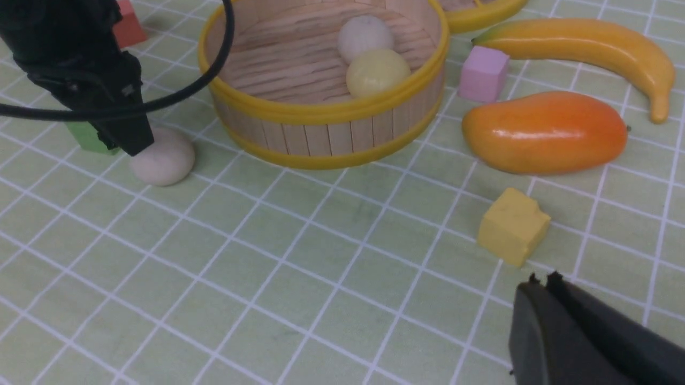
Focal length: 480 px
[INFO] can see the yellow cube: yes
[INFO] viewer distance to the surface at <460, 302>: 13.1 inches
[INFO] Distance (the surface at <274, 294>, the surface at <438, 202>): 5.8 inches
